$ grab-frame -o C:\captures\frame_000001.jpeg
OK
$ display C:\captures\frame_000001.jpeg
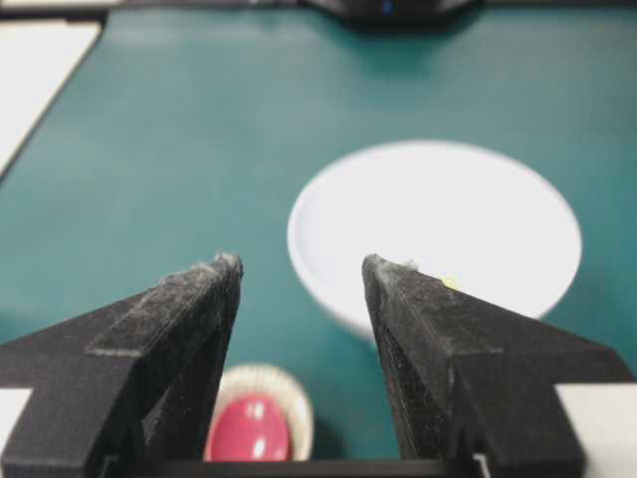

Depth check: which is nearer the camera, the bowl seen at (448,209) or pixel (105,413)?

pixel (105,413)

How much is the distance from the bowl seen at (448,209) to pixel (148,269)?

200 millimeters

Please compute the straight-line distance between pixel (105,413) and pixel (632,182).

484 millimeters

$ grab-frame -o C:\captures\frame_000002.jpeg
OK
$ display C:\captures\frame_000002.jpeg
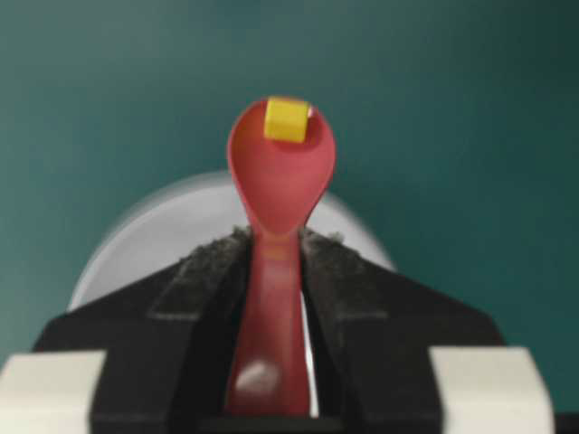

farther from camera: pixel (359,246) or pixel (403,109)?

pixel (403,109)

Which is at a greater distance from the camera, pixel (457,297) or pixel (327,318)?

pixel (457,297)

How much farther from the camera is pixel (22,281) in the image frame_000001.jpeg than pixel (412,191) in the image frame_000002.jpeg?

56 millimeters

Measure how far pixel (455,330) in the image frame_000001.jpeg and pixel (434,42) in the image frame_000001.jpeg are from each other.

603 millimeters

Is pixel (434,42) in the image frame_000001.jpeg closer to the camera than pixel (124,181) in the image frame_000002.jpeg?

nope

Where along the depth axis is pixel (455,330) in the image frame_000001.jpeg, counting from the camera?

98 millimeters

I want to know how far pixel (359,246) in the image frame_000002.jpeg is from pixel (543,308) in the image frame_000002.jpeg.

135 millimeters

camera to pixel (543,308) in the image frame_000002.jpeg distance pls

342 millimeters

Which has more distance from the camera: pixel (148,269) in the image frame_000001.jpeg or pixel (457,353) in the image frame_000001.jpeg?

pixel (148,269) in the image frame_000001.jpeg

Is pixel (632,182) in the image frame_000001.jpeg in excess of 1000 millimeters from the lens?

nope

